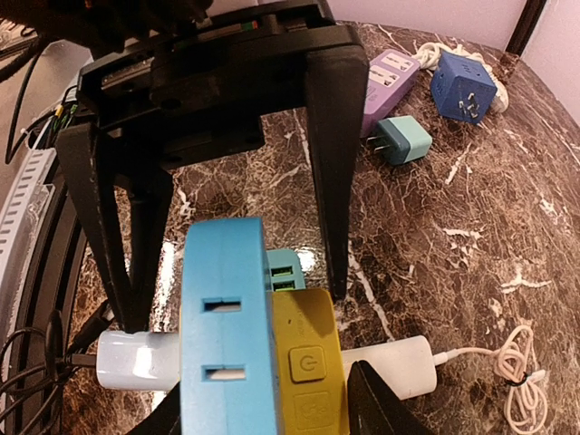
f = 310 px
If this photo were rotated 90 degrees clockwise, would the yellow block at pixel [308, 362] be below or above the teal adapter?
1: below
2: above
2
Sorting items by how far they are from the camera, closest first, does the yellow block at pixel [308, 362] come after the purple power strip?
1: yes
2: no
2
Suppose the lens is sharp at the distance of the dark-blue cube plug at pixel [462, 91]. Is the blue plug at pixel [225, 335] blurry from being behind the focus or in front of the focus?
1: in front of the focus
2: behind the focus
1
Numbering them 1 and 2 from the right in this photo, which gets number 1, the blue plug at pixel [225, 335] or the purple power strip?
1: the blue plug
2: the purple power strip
2
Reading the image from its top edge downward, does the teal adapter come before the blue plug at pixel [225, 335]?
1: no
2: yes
2
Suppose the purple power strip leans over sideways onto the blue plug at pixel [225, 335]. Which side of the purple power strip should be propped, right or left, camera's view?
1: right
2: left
2
